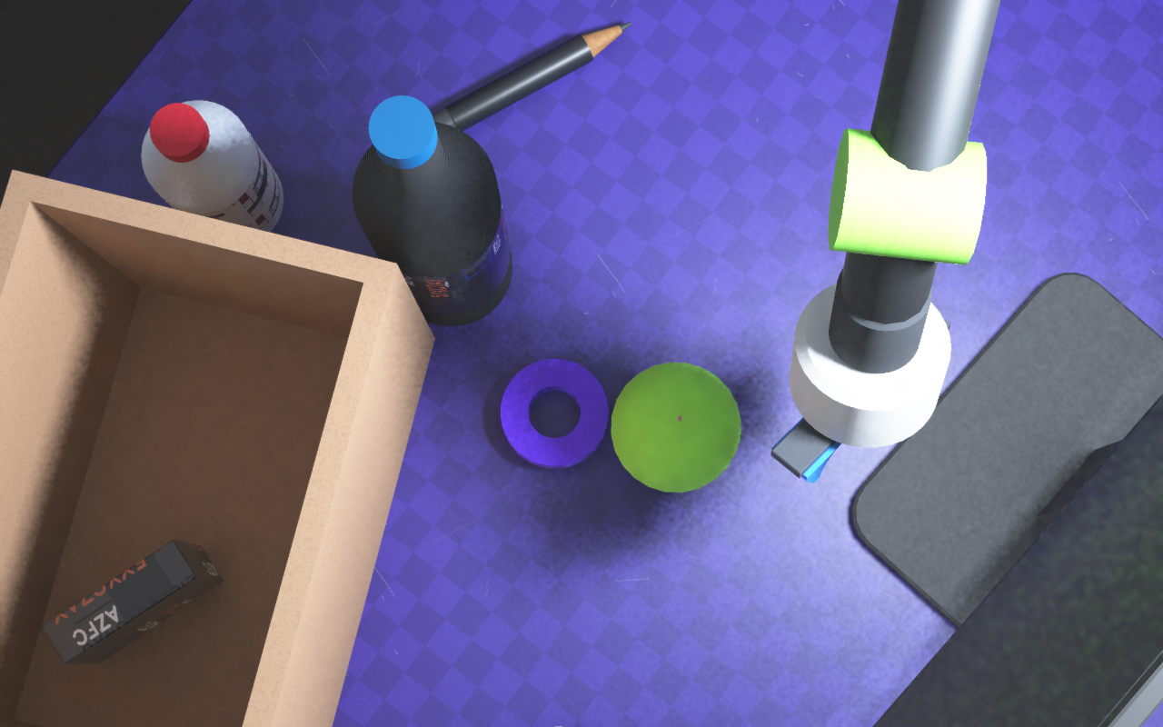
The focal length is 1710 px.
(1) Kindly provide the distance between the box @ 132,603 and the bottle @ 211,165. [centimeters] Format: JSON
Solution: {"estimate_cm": 25.1}
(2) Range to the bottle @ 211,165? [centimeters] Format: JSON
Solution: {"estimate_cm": 95.8}
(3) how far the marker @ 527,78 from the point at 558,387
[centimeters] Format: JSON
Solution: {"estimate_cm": 19.7}
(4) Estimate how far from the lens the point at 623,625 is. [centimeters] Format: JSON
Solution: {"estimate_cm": 104.4}
